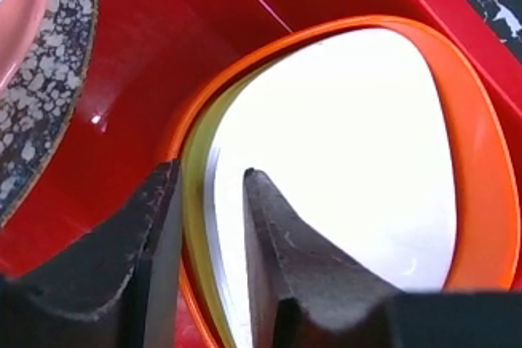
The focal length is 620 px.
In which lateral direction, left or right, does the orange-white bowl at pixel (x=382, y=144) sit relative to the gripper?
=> right
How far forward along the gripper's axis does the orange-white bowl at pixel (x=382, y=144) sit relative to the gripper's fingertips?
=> about 30mm
